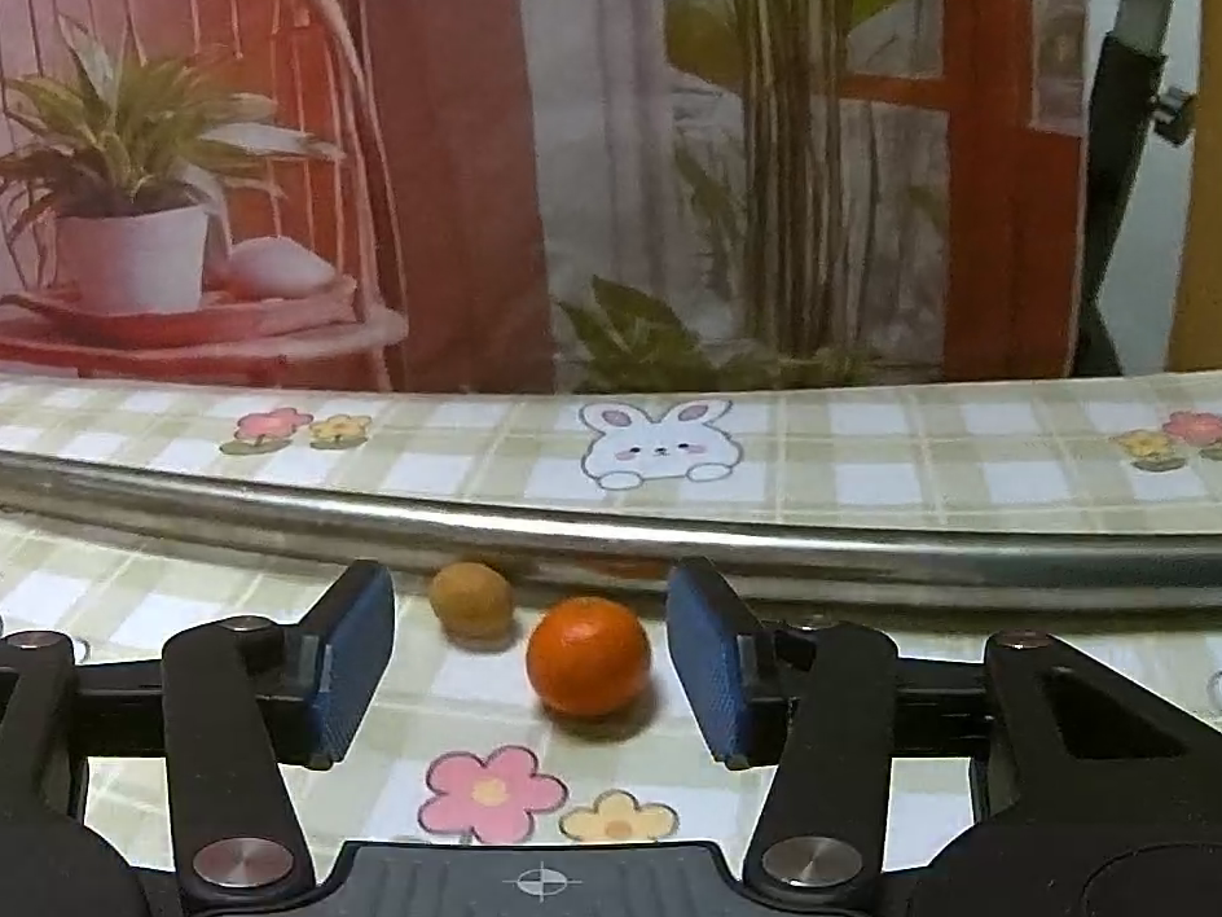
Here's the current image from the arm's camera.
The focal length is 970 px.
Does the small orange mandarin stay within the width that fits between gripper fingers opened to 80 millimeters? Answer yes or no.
yes

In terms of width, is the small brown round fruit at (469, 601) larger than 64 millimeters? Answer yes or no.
no

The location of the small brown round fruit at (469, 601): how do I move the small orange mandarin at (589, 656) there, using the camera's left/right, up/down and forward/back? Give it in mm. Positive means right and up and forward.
(-42, +6, +49)

